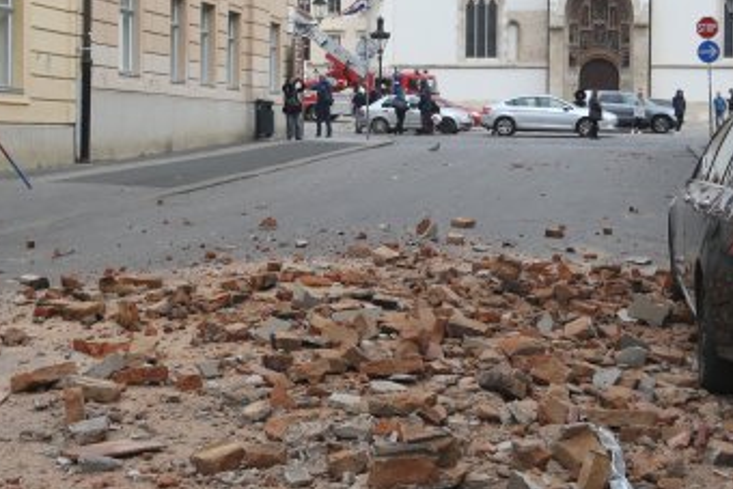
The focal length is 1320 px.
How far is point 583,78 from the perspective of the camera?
67.1 m

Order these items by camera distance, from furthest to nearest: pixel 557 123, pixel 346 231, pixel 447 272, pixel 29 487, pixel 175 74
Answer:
pixel 557 123, pixel 175 74, pixel 346 231, pixel 447 272, pixel 29 487

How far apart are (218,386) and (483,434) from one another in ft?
4.50

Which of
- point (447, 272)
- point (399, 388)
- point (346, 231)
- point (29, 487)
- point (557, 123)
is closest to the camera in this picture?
point (29, 487)

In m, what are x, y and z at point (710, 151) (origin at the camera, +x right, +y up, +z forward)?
(2.13, 0.57, 8.04)

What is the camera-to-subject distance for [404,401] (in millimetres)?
5632

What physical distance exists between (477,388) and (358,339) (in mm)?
831

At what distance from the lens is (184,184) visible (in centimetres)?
1824

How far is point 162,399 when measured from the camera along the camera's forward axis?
238 inches

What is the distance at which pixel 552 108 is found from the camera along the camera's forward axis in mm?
47303

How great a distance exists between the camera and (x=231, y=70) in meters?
30.3

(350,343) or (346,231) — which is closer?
(350,343)

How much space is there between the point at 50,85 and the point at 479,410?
16.4m

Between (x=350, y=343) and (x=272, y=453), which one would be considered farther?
(x=350, y=343)

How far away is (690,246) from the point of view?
713cm

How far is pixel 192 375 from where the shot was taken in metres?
6.32

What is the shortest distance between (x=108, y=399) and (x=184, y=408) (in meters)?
0.34

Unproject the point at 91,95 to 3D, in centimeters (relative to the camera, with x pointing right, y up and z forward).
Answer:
(-454, 248, 2206)

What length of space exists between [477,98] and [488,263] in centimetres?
5794

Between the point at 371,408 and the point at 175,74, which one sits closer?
the point at 371,408

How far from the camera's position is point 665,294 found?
8.83 metres

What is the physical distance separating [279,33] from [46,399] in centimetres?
2807

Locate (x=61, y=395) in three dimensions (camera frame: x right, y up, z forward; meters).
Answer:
(-1.34, -0.66, 6.01)
